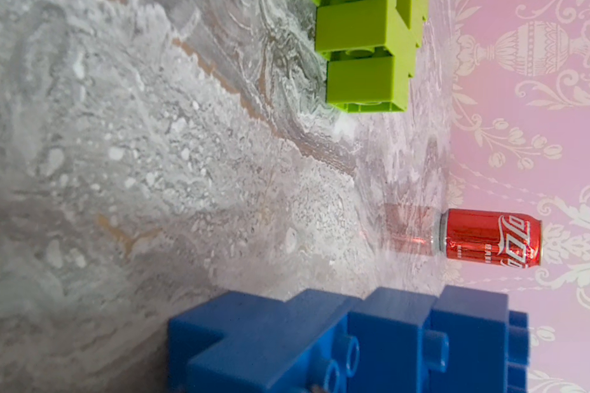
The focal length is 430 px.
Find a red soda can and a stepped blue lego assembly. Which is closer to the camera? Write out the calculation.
Red soda can: at (485, 236), depth ≈ 55.3 cm
Stepped blue lego assembly: at (417, 360), depth ≈ 11.2 cm
Compare the depths: 11.2 < 55.3
Answer: stepped blue lego assembly
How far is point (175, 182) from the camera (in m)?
0.12
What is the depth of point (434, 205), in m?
0.55
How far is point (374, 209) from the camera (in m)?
0.29
